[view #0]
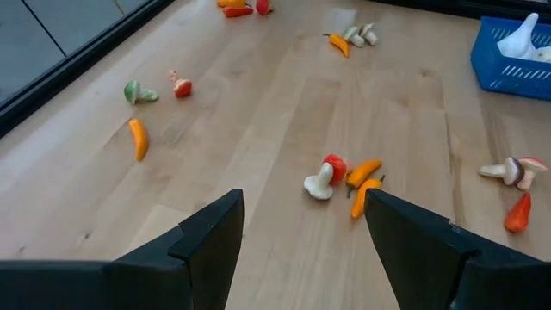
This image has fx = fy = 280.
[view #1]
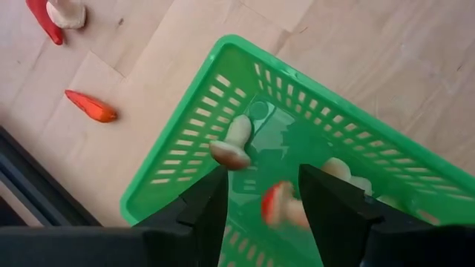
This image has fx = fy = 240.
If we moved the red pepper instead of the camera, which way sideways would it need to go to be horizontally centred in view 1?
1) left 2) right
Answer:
2
